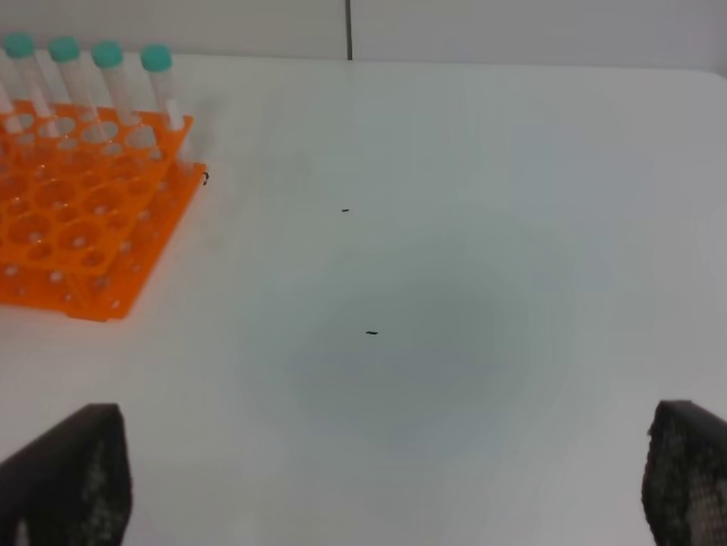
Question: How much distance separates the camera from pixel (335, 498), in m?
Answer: It's 0.40 metres away.

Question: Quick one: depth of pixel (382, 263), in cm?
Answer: Looks like 51 centimetres.

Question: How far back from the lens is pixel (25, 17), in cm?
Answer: Close to 70 centimetres.

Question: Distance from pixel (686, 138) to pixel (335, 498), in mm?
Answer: About 440 millimetres, straight-line.

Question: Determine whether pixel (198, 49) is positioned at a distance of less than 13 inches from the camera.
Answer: No.

